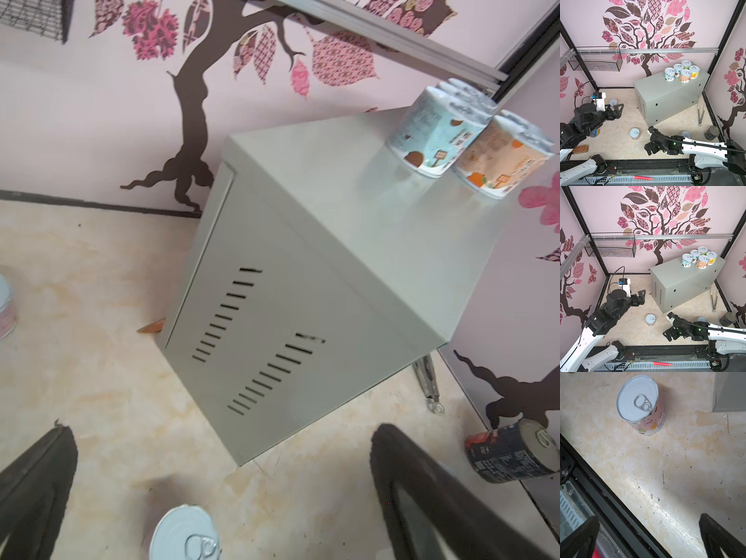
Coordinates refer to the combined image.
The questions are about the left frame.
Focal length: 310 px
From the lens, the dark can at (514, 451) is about 60.5 centimeters away.
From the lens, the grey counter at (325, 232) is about 23.3 centimeters away.
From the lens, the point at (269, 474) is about 46.3 centimeters away.
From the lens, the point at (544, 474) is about 59.4 centimeters away.
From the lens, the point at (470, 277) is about 27.8 centimeters away.
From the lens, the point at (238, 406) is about 39.1 centimeters away.
